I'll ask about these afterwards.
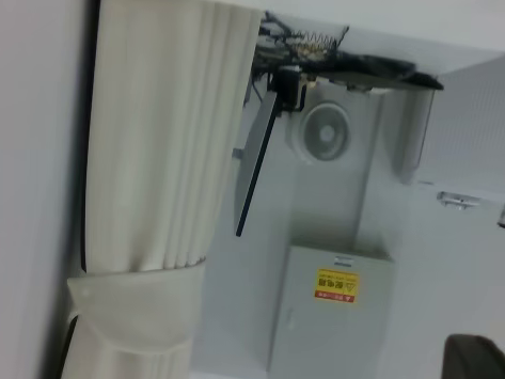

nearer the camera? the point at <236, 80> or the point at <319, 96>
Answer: point at <236, 80>
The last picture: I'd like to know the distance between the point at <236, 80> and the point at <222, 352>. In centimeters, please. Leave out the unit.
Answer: 248
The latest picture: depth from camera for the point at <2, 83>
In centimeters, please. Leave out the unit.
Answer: 53
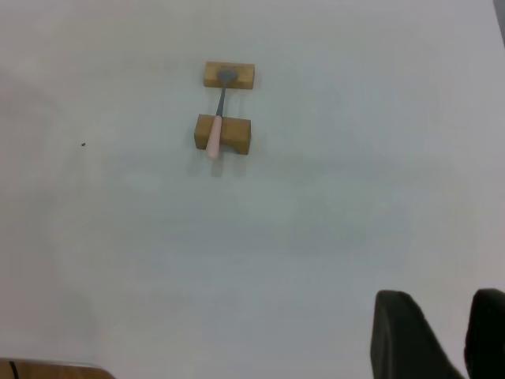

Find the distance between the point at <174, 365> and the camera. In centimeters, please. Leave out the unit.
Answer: 44
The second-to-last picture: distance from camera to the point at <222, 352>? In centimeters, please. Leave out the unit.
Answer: 311
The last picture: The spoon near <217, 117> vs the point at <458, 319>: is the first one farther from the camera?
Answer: yep
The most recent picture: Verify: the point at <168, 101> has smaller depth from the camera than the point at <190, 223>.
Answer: nope
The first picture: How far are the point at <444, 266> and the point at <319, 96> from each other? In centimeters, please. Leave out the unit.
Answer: 101
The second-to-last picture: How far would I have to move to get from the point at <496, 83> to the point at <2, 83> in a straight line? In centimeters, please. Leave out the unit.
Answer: 271
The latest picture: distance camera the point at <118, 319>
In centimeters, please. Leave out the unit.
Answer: 46
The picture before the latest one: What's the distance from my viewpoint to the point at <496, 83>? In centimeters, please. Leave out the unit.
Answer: 289
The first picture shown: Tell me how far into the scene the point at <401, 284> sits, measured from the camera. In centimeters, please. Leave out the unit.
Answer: 308
